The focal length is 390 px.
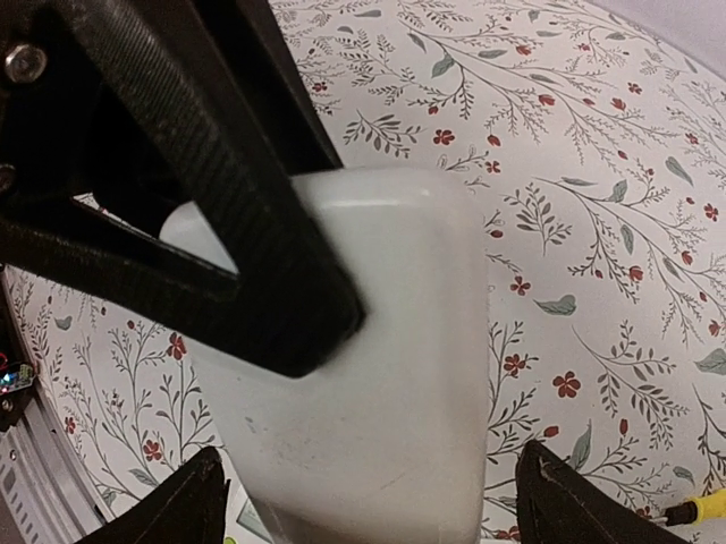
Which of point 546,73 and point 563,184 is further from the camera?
point 546,73

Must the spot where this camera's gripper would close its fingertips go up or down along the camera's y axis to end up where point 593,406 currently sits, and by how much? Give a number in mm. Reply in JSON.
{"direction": "down", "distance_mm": 29}

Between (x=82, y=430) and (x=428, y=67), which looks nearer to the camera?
(x=82, y=430)

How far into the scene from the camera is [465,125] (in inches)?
11.21

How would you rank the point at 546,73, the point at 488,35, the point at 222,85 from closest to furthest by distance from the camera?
the point at 222,85
the point at 546,73
the point at 488,35

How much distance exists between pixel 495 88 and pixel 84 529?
0.496 metres

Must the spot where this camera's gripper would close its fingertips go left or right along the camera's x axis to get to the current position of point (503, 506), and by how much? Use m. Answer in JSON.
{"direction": "right", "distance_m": 0.077}

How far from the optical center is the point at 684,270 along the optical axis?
213 millimetres

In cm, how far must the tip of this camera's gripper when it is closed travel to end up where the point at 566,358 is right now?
16.6

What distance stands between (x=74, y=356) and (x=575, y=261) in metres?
0.389

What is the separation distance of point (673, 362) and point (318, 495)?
0.245 meters

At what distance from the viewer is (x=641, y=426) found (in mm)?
182

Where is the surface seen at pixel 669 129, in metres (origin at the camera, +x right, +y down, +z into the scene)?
(0.278, -0.127, 0.260)

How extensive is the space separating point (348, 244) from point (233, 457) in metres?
0.054

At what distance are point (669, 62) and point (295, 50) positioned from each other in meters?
0.417

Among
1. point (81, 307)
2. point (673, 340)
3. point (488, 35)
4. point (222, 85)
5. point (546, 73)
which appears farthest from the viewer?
point (488, 35)

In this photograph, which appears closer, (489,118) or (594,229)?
(594,229)

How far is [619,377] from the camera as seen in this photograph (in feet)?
0.644

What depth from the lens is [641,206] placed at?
23.6cm

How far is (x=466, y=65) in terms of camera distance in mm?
313

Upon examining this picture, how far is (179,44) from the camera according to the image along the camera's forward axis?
0.039m

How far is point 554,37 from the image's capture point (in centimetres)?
32.0

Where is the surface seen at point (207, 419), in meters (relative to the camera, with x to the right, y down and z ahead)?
(-0.101, 0.097, 0.223)

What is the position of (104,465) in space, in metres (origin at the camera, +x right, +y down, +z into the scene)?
(-0.192, 0.145, 0.217)

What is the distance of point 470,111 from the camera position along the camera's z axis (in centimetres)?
29.0

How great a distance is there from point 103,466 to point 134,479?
0.107ft

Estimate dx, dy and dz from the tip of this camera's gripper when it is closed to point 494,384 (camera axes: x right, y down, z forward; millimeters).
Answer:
(74, 14, 116)
